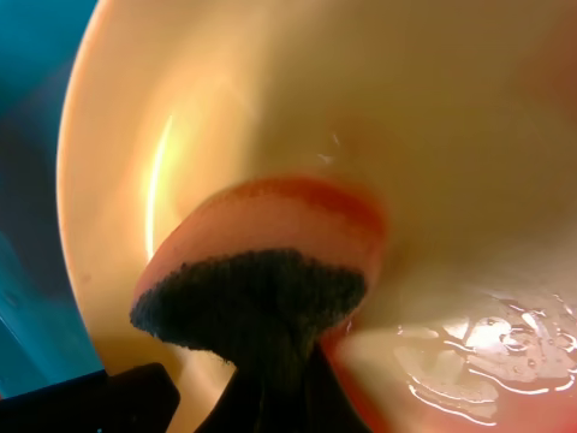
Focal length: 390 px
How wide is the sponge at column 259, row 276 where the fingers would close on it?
0.048 m
